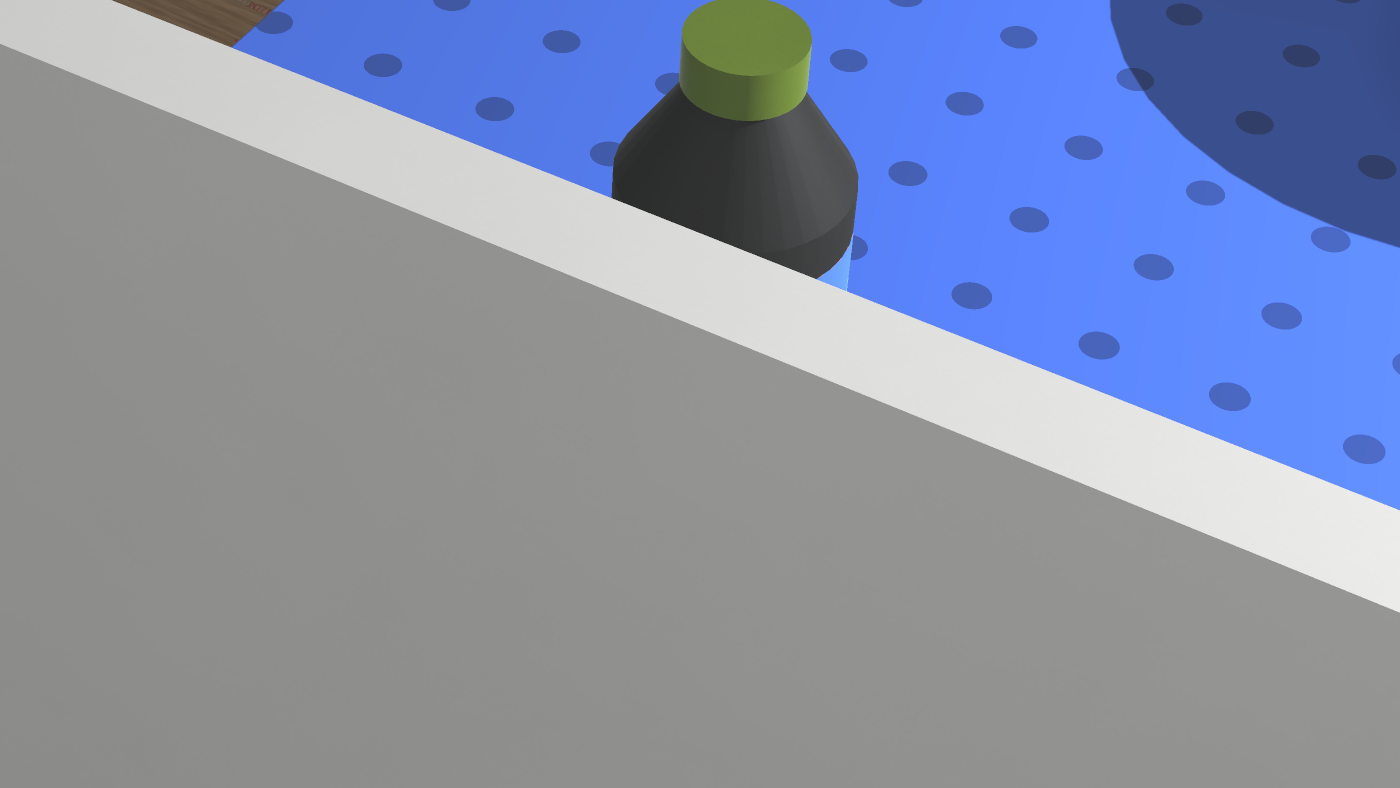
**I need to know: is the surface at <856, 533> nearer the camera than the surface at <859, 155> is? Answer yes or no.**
Yes.

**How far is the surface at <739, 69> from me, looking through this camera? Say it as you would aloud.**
Seventy-five centimetres.

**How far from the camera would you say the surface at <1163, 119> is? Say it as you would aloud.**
Ninety-six centimetres.

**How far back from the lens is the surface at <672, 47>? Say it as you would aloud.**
Ninety-eight centimetres.

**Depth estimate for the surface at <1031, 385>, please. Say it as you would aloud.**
Fifty-one centimetres.

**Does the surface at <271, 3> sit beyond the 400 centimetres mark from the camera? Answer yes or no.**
No.

